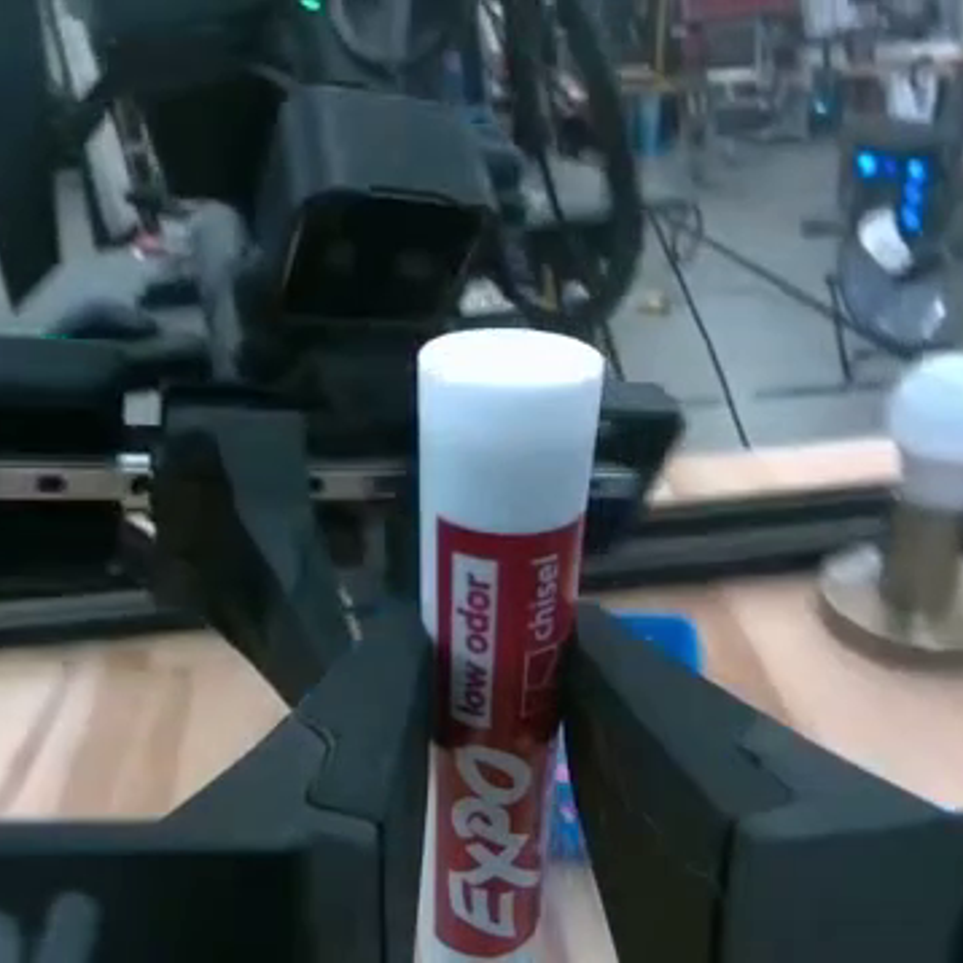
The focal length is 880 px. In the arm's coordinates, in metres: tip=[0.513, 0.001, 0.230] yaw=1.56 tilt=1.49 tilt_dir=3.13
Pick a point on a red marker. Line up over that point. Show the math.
Red marker: at (504, 665)
Spot straight below the gripper: (493, 631)
Error right in the picture ≈ -0.001 m
Error up in the picture ≈ -0.015 m
Picture right, in the arm's axes = (cos(yaw), sin(yaw)) = (cos(1.56), sin(1.56)) = (0.011, 1.000)
Picture up, in the arm's axes = (-sin(yaw), cos(yaw)) = (-1.000, 0.011)
Move = error right · picture right + error up · picture up = -0.001 · (0.011, 1.000) + (-0.015) · (-1.000, 0.011) = (0.015, -0.001) m
Target = tip + move = (0.513, 0.001) + (0.015, -0.001) = (0.528, 0.000) m
Distance to move = √(0.015² + (-0.001)²) = 0.015 m
Lined up before the move (within 0.02 m)? 0.015 < 0.02, so yes
